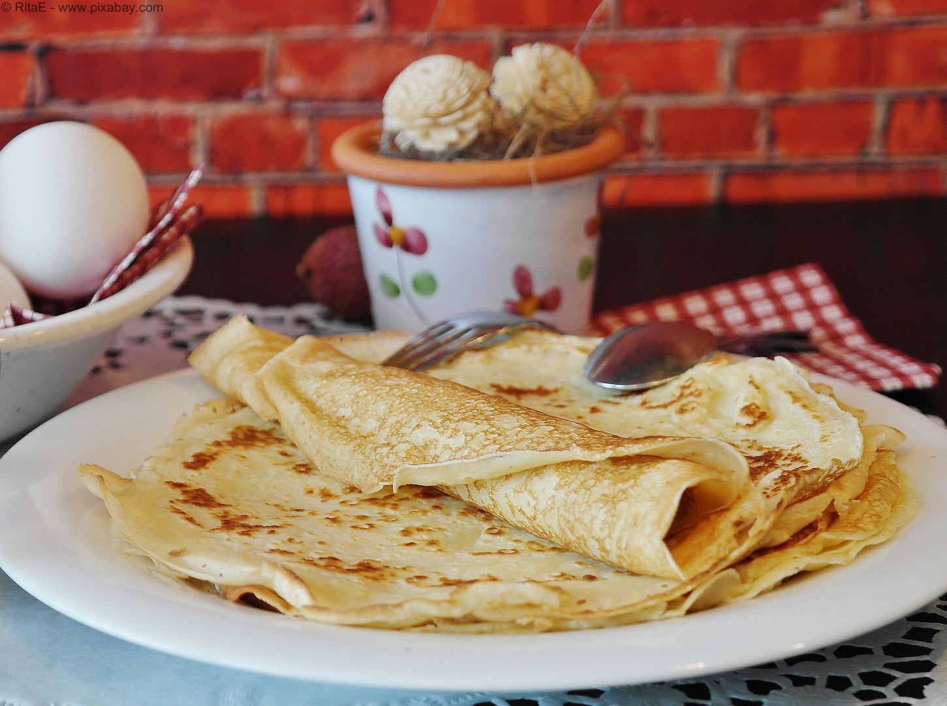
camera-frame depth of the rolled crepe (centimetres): 41
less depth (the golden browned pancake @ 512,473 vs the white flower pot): golden browned pancake
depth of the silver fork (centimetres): 51
